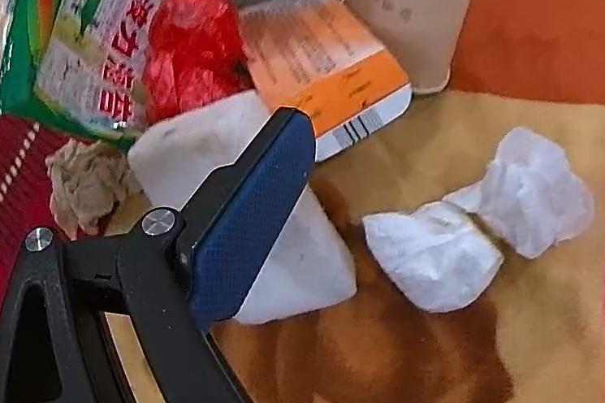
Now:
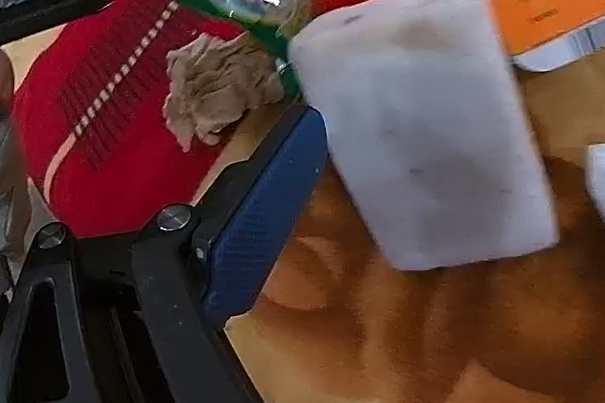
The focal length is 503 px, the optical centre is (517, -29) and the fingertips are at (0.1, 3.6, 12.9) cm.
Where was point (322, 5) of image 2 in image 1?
[152, 117]
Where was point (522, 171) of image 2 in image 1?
[311, 240]
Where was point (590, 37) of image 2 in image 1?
[350, 131]
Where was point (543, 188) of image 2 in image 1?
[337, 251]
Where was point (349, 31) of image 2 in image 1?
[166, 142]
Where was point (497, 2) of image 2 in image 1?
[275, 108]
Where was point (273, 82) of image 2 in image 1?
[131, 178]
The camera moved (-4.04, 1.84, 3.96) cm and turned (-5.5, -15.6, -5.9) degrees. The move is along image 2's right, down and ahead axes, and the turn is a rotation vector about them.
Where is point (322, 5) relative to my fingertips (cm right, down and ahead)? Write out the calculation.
In image 1: (152, 117)
Lens distortion: too large to triangulate
Estimated depth ~ 16.0 cm
Right of the camera ~ -6.5 cm
Down from the camera ~ 1.1 cm
From the fingertips = (right, down, depth) - fingertips = (-6.5, 1.1, 16.0) - (0.1, 3.6, 12.9) = (-6.6, -2.5, 3.1) cm
Between the fingers? no
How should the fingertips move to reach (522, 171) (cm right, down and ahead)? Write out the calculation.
In image 1: (311, 240)
Lens distortion: too large to triangulate
Estimated depth ~ 14.4 cm
Right of the camera ~ 0.2 cm
Down from the camera ~ 6.1 cm
From the fingertips = (right, down, depth) - fingertips = (0.2, 6.1, 14.4) - (0.1, 3.6, 12.9) = (0.1, 2.5, 1.5) cm
Between the fingers? no
